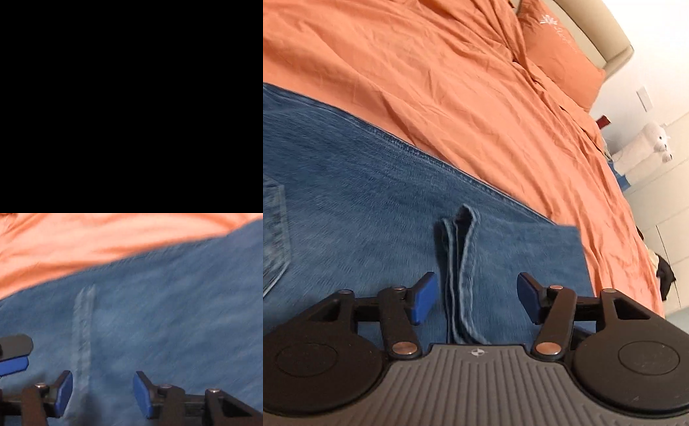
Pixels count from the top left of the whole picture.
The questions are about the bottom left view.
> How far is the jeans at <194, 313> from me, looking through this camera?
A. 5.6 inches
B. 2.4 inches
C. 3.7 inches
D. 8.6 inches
D. 8.6 inches
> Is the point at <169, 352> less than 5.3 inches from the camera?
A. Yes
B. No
B. No
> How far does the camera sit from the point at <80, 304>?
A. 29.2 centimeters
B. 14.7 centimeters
A. 29.2 centimeters
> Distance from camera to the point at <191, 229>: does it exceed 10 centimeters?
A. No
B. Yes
B. Yes
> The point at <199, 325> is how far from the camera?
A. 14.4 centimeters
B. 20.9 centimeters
B. 20.9 centimeters
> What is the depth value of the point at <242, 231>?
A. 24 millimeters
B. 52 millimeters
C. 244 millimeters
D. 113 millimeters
C. 244 millimeters
